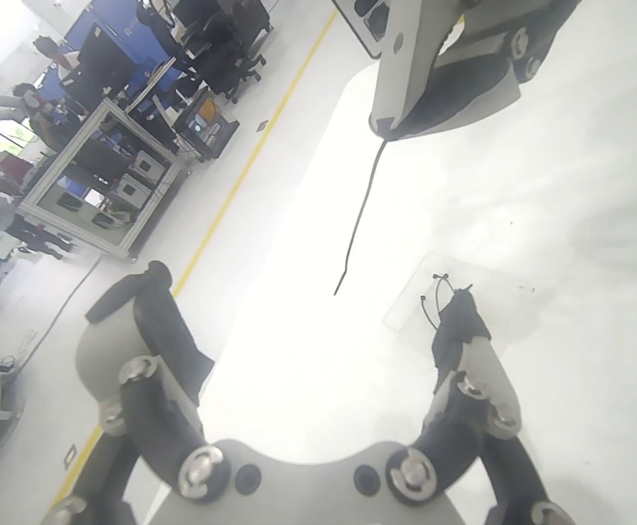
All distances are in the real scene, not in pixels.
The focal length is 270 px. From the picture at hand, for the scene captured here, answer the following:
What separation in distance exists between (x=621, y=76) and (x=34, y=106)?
3.870 meters

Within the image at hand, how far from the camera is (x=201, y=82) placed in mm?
3591

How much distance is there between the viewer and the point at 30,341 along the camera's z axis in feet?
10.802

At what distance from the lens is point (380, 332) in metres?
0.325

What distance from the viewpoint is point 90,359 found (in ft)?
0.250

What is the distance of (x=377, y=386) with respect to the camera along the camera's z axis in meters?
0.293

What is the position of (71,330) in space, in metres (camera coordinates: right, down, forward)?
(-2.606, 0.731, 2.797)

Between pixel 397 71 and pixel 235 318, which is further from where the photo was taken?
pixel 235 318

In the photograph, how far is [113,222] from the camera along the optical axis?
2716 millimetres

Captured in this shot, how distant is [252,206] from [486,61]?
2.031 m

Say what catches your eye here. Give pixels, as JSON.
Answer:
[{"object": "zip tie", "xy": [361, 211]}, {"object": "clear sheet", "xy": [409, 306]}]

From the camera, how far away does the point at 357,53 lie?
2315 millimetres

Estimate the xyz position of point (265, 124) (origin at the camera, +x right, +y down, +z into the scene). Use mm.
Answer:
(-492, -1246, 2639)

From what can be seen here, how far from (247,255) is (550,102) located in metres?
1.601

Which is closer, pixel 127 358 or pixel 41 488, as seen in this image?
pixel 127 358

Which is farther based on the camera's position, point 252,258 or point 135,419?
point 252,258

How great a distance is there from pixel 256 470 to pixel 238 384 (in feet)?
1.288

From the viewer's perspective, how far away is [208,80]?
354.8cm
